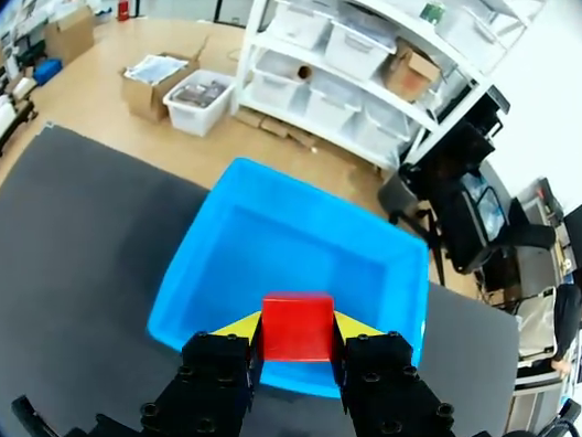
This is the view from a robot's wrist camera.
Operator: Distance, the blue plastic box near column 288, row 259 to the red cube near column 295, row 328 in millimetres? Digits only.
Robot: 149
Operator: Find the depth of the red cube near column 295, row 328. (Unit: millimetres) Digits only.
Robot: 100
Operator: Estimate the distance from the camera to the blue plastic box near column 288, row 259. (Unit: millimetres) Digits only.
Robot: 249
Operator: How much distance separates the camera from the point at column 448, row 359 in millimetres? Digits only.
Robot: 247
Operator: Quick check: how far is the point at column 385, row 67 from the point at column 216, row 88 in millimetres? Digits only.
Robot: 976
